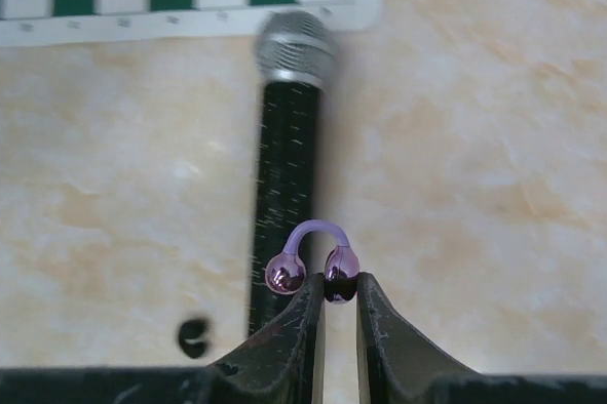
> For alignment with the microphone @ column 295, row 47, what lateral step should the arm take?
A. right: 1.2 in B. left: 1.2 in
B
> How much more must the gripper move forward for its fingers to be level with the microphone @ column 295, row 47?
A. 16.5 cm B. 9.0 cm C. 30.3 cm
A
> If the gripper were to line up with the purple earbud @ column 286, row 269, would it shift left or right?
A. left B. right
A
